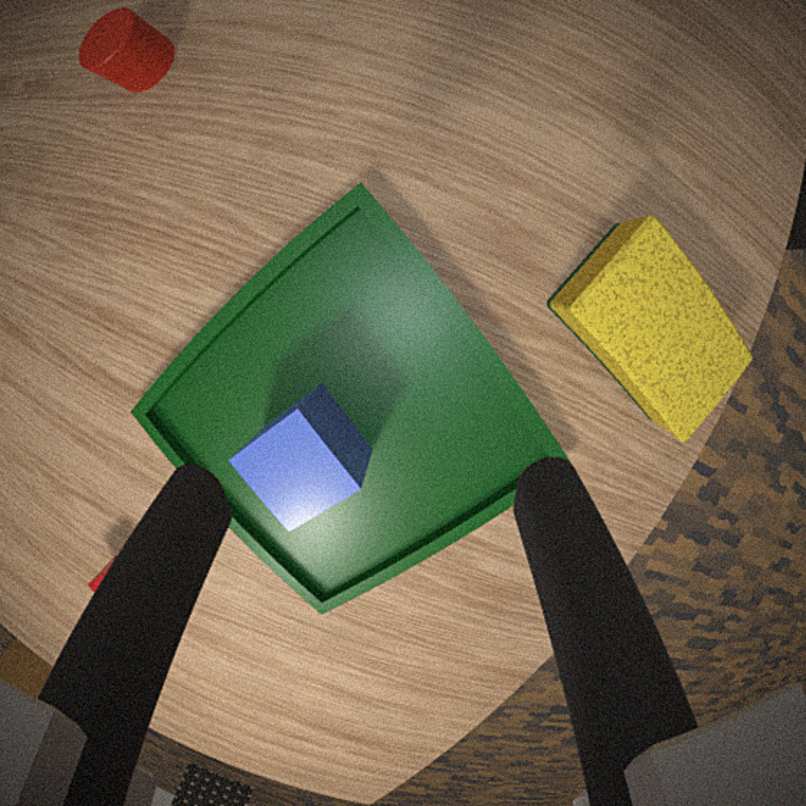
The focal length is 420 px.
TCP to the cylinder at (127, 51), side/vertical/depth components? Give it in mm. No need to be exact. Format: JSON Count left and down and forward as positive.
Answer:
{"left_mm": 131, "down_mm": -163, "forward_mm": 119}
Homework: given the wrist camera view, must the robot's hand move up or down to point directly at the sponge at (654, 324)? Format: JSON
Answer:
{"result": "up"}
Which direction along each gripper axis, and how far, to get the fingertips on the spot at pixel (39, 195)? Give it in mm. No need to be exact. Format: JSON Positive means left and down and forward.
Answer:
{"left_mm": 240, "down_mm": -104, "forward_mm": 154}
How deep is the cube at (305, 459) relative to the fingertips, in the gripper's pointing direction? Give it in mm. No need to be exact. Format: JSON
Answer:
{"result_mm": 70}
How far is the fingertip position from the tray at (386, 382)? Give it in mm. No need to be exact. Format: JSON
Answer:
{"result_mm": 118}
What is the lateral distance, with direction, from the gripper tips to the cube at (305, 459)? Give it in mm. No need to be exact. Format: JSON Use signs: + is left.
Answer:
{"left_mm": 33}
